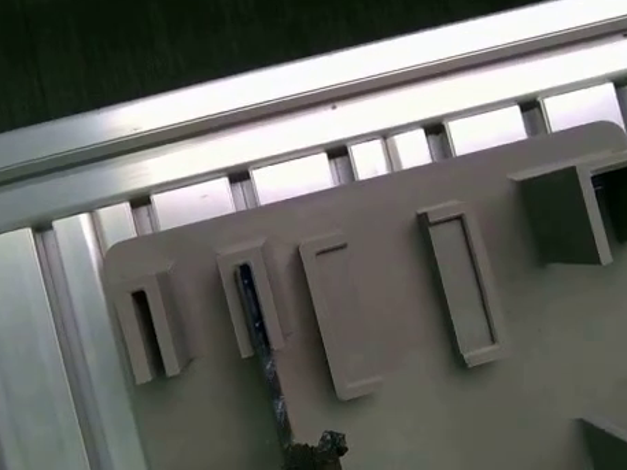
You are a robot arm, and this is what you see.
1. Camera-to-point column 81, row 348 range? A rough figure will do.
about 20 centimeters
2. How far does point column 331, row 63 lie from the point of view of this shot? A rough figure will do.
about 21 centimeters
3. What is the Euclidean distance between point column 81, row 348 and point column 331, row 63? A rough figure will do.
about 15 centimeters
4. need distance point column 61, row 213 to point column 472, row 311
A rough figure will do.
about 16 centimeters
5. At what distance from the camera does point column 472, row 311 appear? A rough figure will do.
about 20 centimeters
6. How far off is point column 192, row 296 from point column 72, row 270? A rough figure will do.
about 5 centimeters
